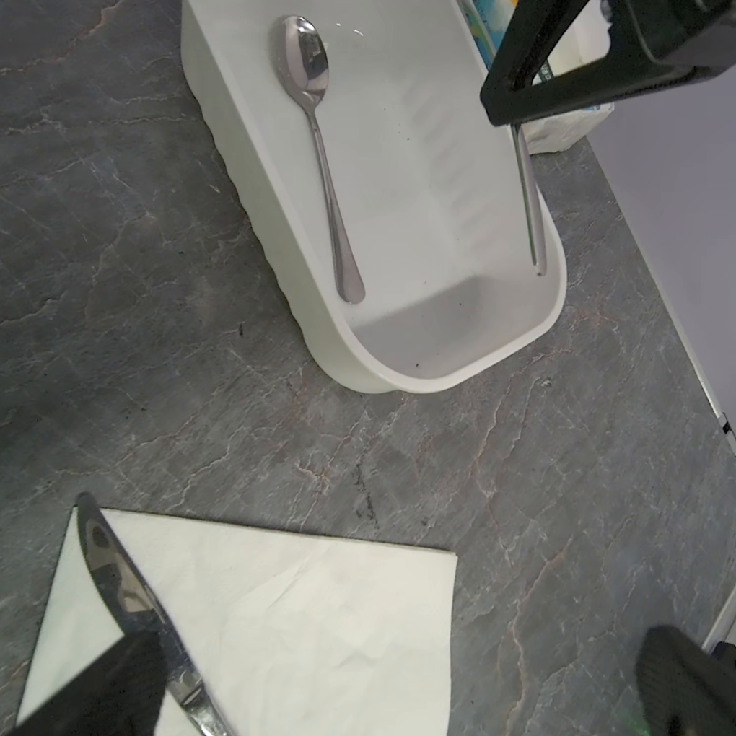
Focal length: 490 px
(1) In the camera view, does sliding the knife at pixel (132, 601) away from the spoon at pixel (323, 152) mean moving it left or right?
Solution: left
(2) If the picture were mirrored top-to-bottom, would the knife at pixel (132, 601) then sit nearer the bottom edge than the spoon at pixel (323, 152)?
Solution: no
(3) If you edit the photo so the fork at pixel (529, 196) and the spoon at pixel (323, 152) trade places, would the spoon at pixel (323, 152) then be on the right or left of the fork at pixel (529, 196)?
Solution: right
